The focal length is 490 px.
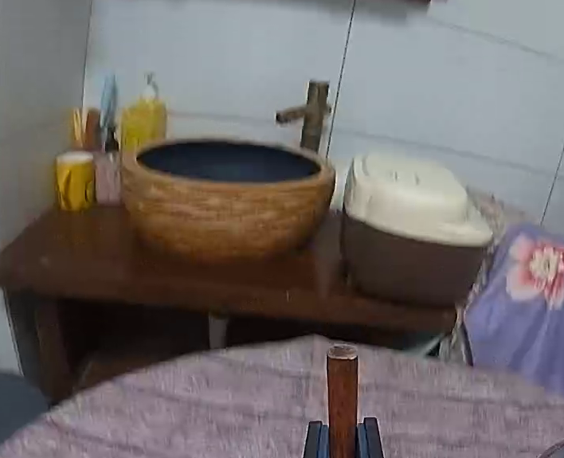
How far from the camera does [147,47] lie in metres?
1.029

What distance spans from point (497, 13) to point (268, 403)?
3.255ft

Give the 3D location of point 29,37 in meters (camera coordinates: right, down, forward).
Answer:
(-0.461, -0.361, 0.760)

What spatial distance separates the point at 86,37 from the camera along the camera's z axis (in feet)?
3.295

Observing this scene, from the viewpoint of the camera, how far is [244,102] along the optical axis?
3.527 feet

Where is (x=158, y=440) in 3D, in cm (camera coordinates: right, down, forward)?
(-12.1, 19.2, 41.7)

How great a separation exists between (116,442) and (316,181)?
19.91 inches

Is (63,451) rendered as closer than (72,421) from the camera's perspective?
Yes

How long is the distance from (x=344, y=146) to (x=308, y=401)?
0.732 metres

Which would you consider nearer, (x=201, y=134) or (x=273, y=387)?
(x=273, y=387)

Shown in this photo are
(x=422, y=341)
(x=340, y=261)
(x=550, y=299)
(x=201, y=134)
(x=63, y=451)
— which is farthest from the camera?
(x=201, y=134)

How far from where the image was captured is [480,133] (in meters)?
1.090

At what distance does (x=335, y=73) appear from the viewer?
1.052 meters

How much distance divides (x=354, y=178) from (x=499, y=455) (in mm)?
437

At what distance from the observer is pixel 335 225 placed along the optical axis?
0.986 meters

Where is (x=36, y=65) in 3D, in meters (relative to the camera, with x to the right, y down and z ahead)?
(-0.468, -0.323, 0.812)

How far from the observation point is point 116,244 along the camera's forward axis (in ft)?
2.701

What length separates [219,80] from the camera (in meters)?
1.058

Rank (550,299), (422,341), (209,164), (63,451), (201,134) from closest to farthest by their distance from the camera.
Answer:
(63,451) → (550,299) → (422,341) → (209,164) → (201,134)

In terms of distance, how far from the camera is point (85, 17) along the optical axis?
0.970 meters

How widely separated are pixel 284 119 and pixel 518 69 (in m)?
0.577

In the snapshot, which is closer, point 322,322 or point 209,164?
point 322,322

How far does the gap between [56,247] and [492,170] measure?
979 mm
